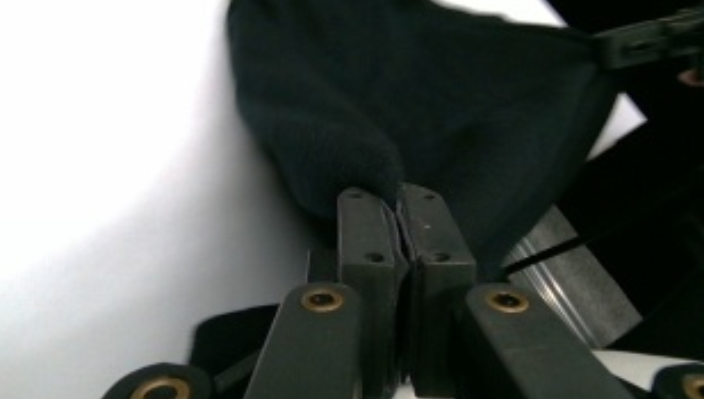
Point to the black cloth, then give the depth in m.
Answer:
(406, 92), 0.308 m

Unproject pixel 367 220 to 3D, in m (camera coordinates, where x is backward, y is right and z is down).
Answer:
(-0.104, 0.003, 0.004)

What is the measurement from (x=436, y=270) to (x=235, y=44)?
223mm

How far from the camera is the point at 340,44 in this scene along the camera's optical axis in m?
0.30

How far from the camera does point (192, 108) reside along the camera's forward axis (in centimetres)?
24.8

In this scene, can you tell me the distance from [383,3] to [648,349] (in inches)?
15.78

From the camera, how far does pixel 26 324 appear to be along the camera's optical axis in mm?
169

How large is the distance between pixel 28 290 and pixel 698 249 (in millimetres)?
455

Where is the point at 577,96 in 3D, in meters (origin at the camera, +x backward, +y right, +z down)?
(-0.323, 0.147, -0.067)

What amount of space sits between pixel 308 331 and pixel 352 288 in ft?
0.06

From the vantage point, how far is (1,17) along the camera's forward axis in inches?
8.77

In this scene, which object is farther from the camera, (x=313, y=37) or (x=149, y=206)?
(x=313, y=37)

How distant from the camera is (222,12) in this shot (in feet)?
0.96

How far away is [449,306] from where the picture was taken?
85mm

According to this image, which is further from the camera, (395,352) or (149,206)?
(149,206)

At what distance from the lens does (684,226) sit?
0.41 metres

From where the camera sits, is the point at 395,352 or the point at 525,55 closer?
the point at 395,352

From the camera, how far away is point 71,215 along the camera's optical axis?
195 millimetres
